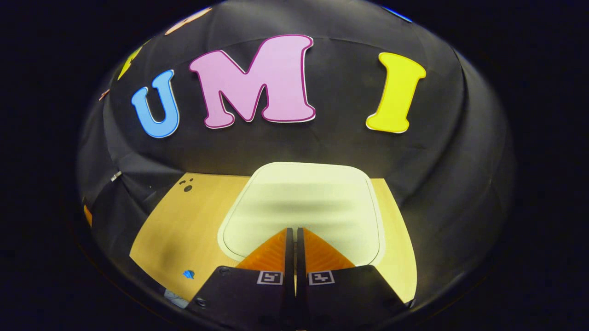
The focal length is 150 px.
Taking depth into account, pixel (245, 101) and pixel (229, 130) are 13.1 cm apart.
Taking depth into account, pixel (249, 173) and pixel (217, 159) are 15.6 cm apart.
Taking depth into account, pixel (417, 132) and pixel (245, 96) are 54.5 cm apart.
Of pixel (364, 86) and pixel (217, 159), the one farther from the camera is pixel (217, 159).
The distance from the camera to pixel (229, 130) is 42.3 cm.
